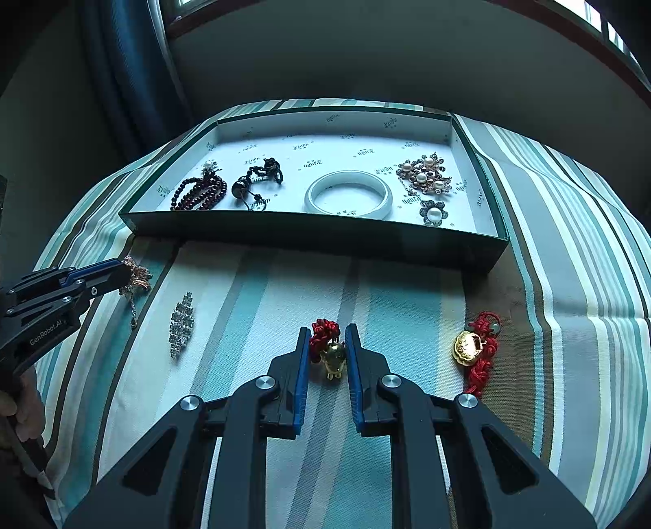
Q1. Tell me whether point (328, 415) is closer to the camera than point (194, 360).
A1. Yes.

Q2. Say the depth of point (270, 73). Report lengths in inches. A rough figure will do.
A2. It's about 23 inches away.

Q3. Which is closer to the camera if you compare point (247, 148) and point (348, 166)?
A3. Going with point (348, 166).

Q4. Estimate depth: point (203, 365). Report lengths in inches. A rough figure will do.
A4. Depth: 5 inches.

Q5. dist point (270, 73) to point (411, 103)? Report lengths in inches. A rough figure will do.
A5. 18 inches or so.

